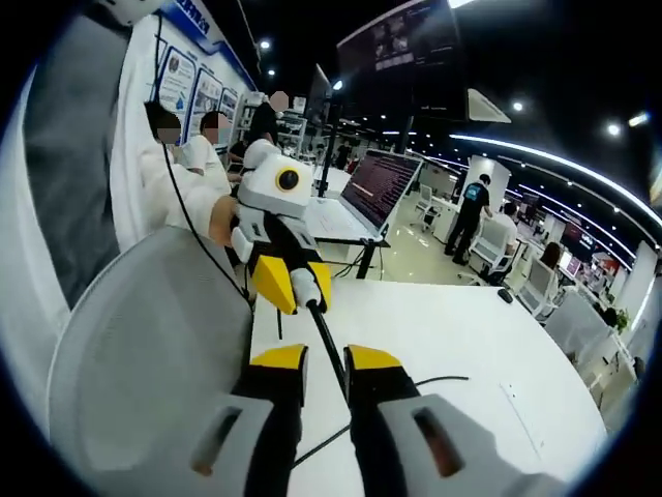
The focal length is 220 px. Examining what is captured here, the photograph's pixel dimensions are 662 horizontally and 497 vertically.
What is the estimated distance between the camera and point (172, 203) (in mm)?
240

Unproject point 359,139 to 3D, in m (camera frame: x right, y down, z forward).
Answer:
(0.647, -2.497, 4.471)

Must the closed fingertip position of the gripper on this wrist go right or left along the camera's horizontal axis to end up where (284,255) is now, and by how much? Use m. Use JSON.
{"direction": "left", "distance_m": 0.044}

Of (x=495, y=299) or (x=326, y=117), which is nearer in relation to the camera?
(x=495, y=299)

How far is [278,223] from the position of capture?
21.0 cm

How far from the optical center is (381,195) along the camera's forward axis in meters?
0.617

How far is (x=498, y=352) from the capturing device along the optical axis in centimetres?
45.1

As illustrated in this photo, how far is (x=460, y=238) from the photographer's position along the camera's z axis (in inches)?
120.60

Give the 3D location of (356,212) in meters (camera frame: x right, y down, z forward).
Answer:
(0.084, -0.121, 0.706)

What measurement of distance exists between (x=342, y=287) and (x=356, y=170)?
18.27 inches

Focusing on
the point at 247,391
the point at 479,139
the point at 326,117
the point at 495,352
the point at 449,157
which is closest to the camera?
the point at 247,391

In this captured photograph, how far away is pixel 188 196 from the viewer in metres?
0.249

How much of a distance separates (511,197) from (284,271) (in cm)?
676.4

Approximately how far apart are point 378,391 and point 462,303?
2.504 feet

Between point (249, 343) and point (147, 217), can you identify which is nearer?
point (147, 217)

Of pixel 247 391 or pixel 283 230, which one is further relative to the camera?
pixel 283 230

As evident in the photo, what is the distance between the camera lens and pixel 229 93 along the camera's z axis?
2547 mm

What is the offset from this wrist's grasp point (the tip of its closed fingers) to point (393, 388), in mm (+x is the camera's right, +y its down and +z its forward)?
(19, -11, -60)

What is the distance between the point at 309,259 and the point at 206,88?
300.1cm

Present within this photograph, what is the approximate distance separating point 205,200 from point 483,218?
2986 millimetres

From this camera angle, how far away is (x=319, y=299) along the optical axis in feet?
0.478

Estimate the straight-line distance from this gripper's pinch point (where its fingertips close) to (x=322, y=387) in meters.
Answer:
0.263

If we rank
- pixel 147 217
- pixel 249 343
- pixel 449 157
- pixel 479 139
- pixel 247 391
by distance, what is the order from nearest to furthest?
pixel 247 391 → pixel 147 217 → pixel 249 343 → pixel 479 139 → pixel 449 157

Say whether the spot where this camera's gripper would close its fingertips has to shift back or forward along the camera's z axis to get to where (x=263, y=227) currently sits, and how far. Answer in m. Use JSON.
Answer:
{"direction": "forward", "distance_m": 0.061}

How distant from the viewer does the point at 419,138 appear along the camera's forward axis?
4.816 m

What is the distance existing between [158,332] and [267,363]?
205 millimetres

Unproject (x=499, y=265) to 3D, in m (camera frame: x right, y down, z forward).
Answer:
(2.058, 0.196, 2.084)
